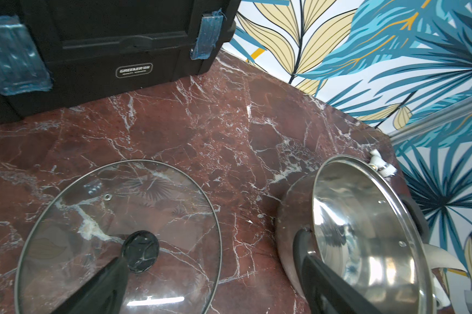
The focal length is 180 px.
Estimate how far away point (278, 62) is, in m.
0.547
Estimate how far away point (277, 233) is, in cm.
32.1
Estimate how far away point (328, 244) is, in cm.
39.1
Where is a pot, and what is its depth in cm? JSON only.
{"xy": [341, 204], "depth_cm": 39.6}
